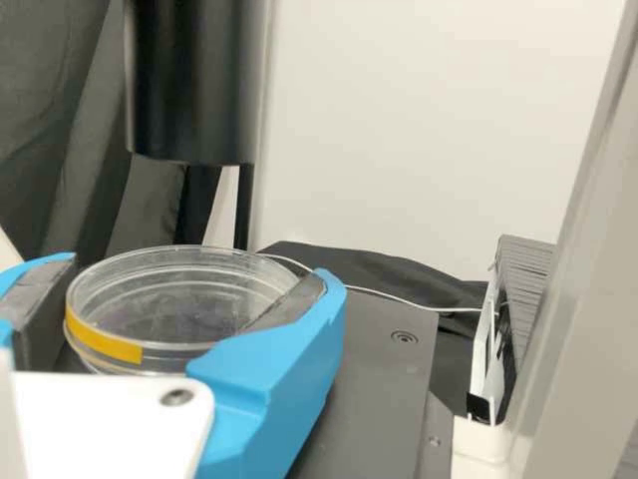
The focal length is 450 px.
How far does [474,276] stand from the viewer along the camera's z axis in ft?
2.796

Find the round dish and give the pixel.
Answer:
(179, 298)
